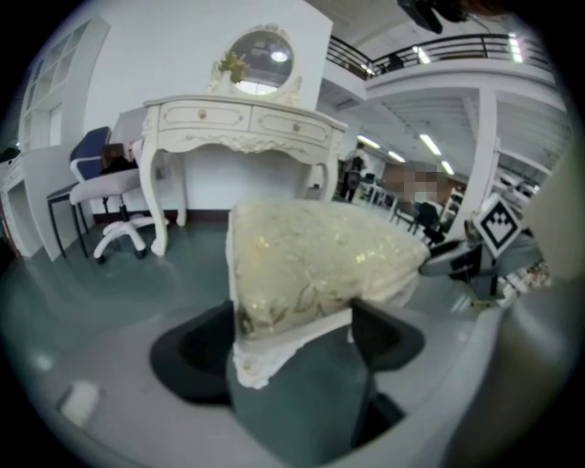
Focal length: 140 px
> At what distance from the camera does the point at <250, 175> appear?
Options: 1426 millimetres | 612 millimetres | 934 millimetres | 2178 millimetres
934 millimetres
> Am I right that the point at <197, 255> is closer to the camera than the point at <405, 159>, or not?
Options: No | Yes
Yes
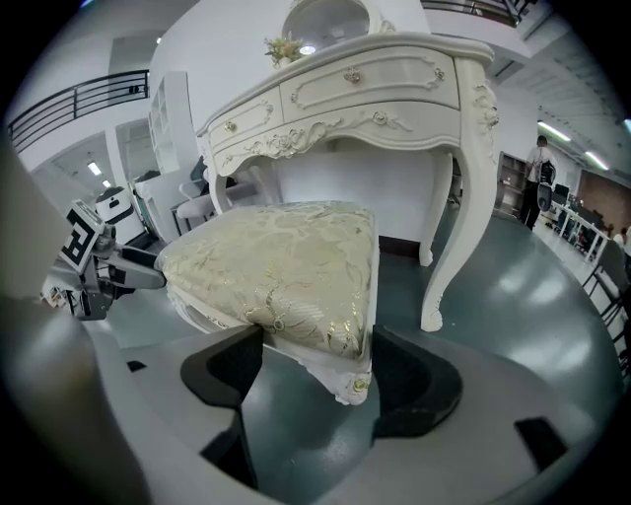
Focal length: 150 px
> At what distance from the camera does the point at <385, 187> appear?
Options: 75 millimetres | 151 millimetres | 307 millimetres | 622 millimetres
622 millimetres
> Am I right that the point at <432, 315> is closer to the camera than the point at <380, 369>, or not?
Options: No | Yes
No
